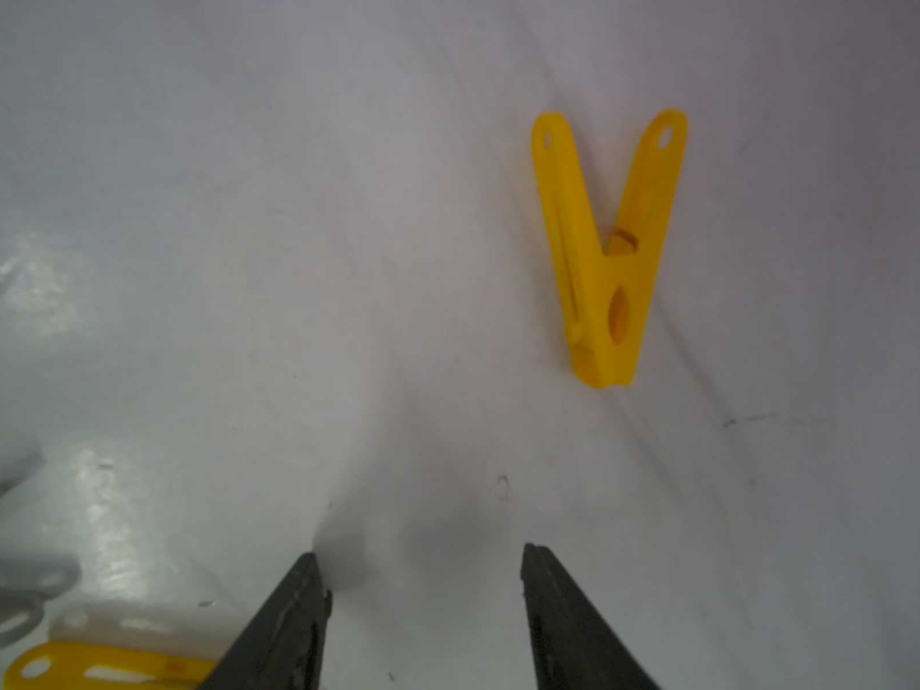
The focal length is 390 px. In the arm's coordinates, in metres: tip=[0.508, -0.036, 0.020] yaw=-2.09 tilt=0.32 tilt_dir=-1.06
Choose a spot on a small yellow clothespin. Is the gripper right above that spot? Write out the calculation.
Small yellow clothespin: pixel (606, 279)
Spot straight below the gripper: (403, 545)
Error right in the picture ~ 0.042 m
Error up in the picture ~ 0.064 m
Picture right, in the arm's axes = (cos(yaw), sin(yaw)) = (cos(-2.09), sin(-2.09)) = (-0.496, -0.868)
Picture up, in the arm's axes = (-sin(yaw), cos(yaw)) = (0.868, -0.496)
Move = error right * picture right + error up * picture up = 0.042 * (-0.496, -0.868) + 0.064 * (0.868, -0.496) = (0.035, -0.068) m
Goal = tip + move = (0.508, -0.036) + (0.035, -0.068) = (0.543, -0.104) m
Length of the move = sqrt(0.035**2 + (-0.068)**2) = 0.076 m
Lined up (within 0.02 m)? 0.076 >= 0.02, so no
